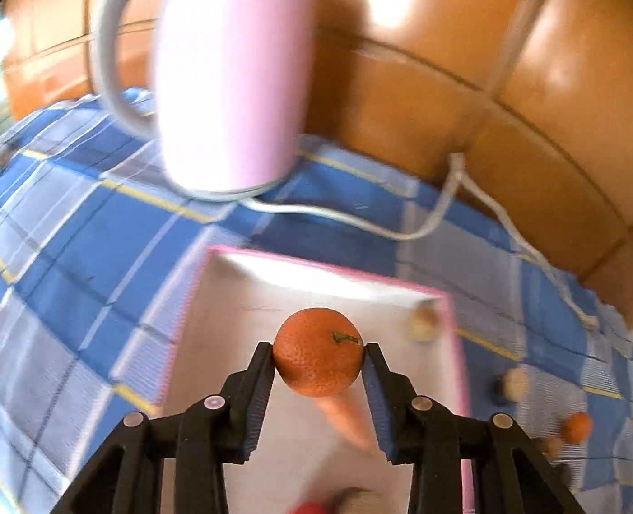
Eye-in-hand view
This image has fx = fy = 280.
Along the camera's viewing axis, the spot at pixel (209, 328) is 17cm out.
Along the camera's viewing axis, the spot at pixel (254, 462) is 13cm out.
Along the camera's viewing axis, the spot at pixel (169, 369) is 12cm out.
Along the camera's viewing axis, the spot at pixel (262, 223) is 24cm out.
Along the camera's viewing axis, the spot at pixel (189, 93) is 17cm out.
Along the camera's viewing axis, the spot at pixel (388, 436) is 6cm out.
